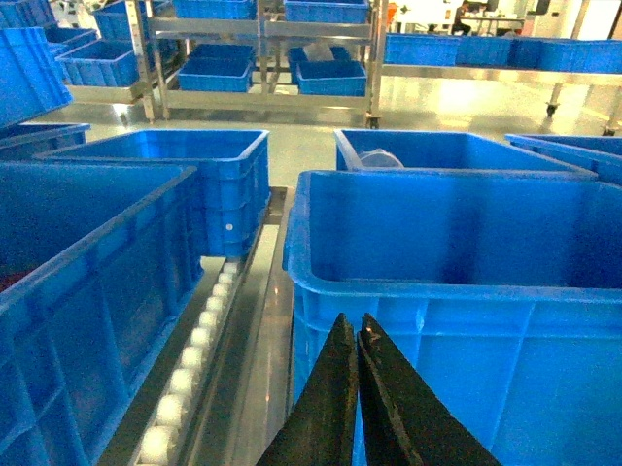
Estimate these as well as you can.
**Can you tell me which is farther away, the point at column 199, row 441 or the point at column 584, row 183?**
the point at column 584, row 183

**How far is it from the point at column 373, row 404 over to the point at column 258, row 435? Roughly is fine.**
about 13 in

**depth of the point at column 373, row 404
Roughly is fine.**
about 3 in

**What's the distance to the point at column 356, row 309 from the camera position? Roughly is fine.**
about 9 in

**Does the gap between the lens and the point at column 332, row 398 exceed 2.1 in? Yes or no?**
yes

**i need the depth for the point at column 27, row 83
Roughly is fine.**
about 32 in

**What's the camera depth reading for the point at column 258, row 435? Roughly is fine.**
about 14 in

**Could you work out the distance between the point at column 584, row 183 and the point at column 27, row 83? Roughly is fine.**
about 41 in

